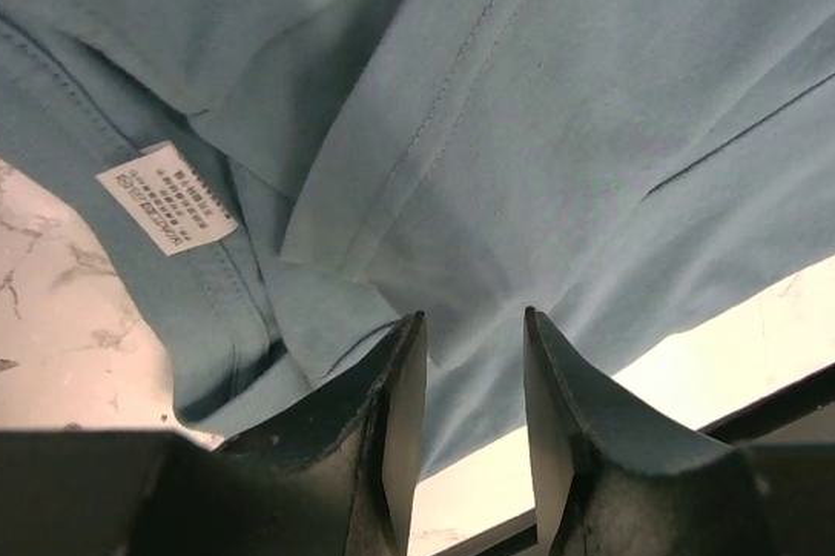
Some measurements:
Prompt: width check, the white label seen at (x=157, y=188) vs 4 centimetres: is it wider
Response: No.

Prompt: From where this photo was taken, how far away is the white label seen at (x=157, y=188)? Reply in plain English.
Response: The white label seen at (x=157, y=188) has a depth from the camera of 134 millimetres.

